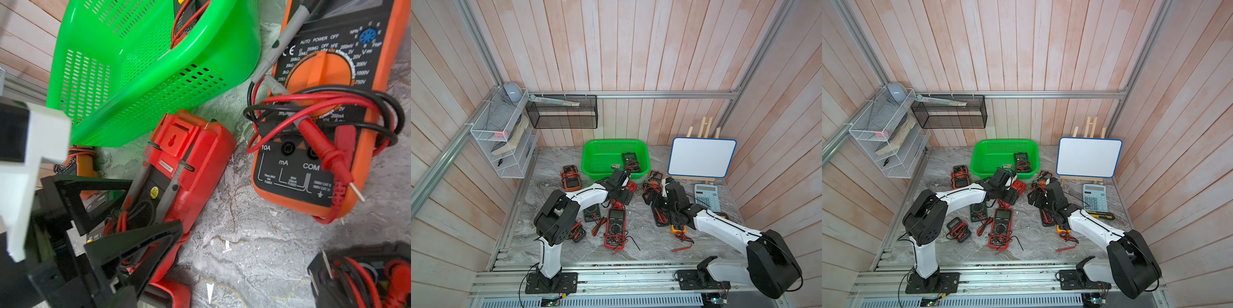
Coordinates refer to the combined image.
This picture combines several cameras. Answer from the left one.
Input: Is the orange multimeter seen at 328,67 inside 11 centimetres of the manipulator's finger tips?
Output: No.
